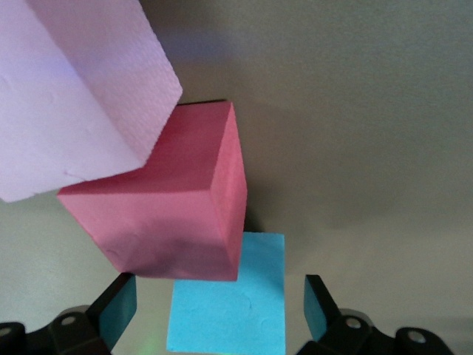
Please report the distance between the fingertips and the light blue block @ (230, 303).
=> 1.7cm
